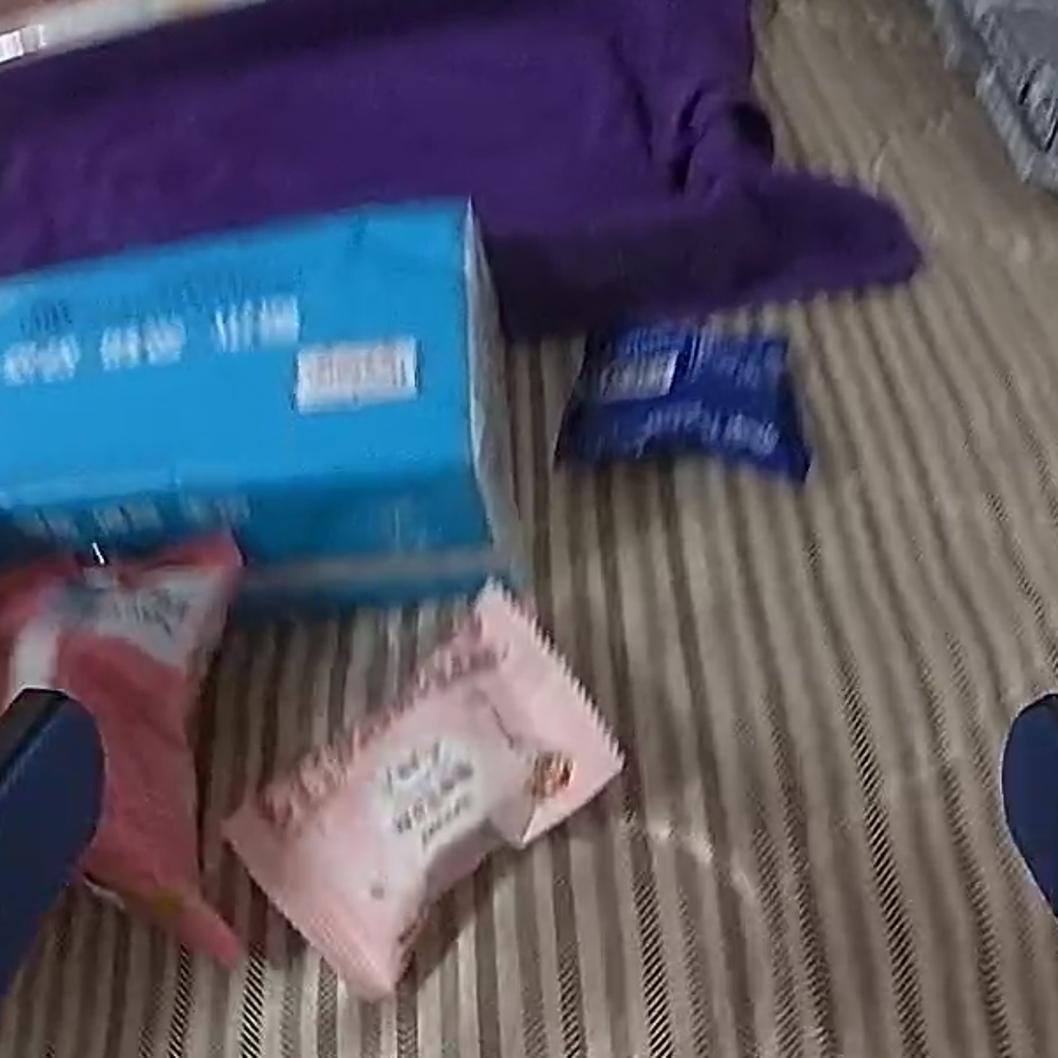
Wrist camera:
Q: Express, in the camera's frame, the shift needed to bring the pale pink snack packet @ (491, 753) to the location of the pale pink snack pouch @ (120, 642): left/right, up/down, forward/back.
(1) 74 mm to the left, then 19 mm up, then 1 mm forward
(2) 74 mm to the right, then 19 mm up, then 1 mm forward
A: (1)
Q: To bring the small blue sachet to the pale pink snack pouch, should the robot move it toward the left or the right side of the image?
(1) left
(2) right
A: (1)
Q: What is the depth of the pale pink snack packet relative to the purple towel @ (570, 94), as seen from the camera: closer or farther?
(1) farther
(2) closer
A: (2)
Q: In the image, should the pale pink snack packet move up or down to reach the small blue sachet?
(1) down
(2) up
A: (2)
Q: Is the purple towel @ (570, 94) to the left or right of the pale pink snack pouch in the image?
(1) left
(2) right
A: (2)
